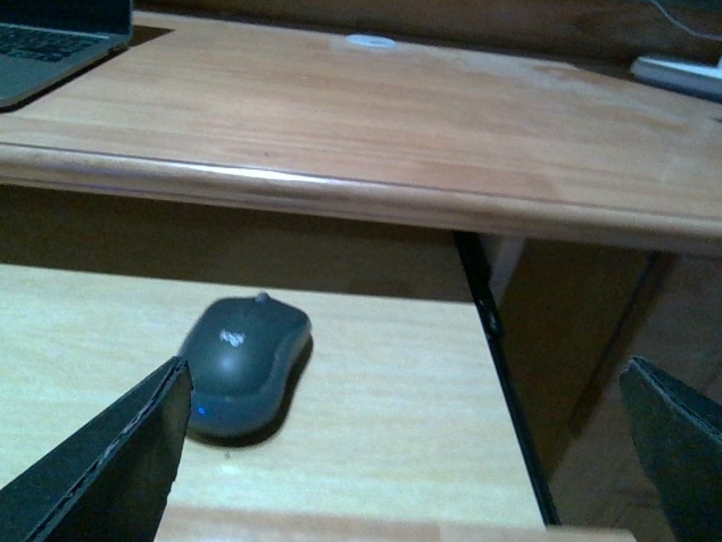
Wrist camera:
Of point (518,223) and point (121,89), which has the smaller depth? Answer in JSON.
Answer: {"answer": "point (518,223)"}
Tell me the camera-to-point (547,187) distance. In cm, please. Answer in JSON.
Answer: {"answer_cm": 32.5}
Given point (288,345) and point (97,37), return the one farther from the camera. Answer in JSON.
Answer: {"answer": "point (97,37)"}
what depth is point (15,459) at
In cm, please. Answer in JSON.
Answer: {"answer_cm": 21.7}
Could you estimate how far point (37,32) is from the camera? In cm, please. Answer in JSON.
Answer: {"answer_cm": 46.5}
